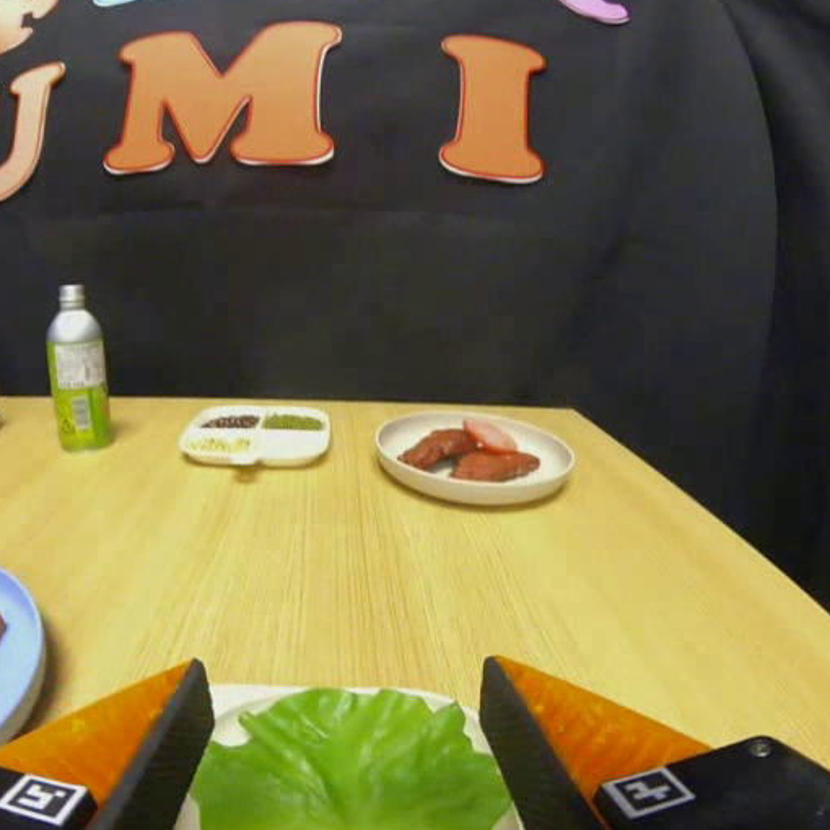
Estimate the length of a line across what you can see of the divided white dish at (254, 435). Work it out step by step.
True size ≈ 16.6 cm
Edges: (181, 436), (331, 436)
Apparent size = 331 - 181 = 150 px
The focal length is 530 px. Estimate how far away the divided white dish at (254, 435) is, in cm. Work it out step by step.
Depth = focal length · true size / apparent size = 530 · 16.6 / 150 = 58.7 cm
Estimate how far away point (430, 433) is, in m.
0.562
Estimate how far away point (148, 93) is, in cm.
60.7
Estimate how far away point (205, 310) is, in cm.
76.8
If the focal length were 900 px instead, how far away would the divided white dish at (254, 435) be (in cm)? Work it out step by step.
Depth = focal length · true size / apparent size = 900 · 16.6 / 150 = 99.6 cm
